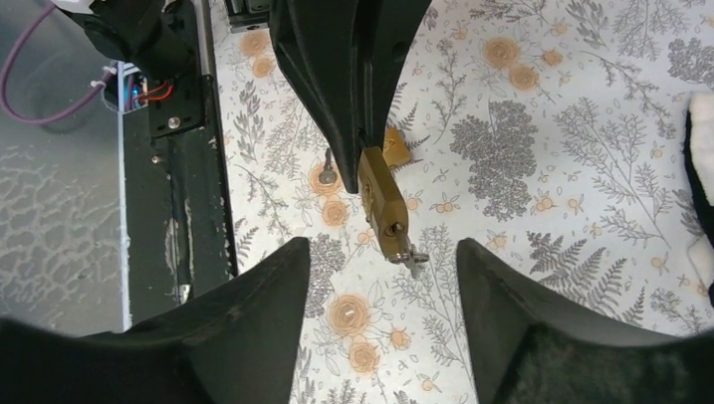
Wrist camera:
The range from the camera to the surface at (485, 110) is 450 mm.
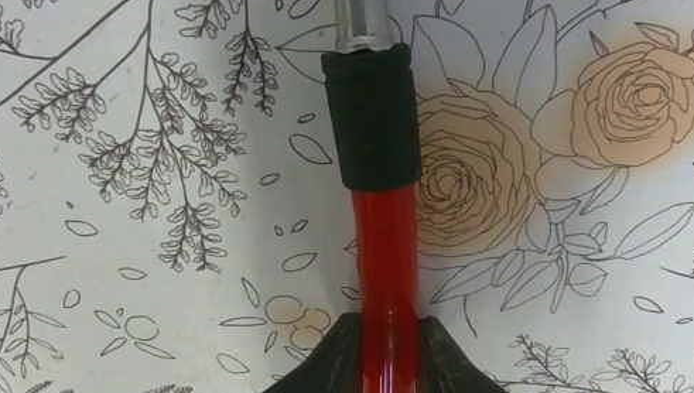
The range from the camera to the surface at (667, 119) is 124 mm.
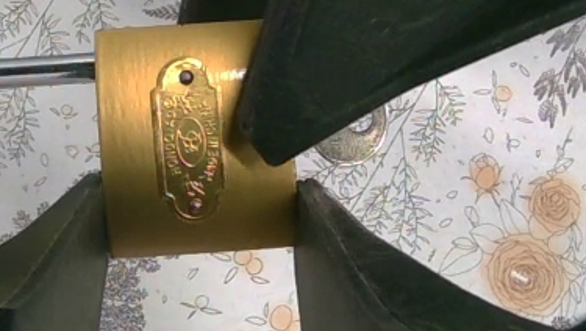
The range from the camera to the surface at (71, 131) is 362 mm.
